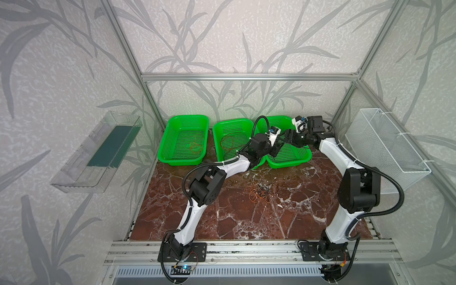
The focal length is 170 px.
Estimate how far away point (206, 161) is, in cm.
59.5
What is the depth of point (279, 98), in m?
1.108
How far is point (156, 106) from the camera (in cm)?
111.1
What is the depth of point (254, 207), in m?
0.882
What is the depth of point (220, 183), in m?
0.561
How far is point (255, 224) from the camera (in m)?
0.831
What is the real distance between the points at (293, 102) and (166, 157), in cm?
86.1
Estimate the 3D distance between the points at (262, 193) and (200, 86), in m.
0.708
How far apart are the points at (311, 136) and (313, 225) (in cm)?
43.9
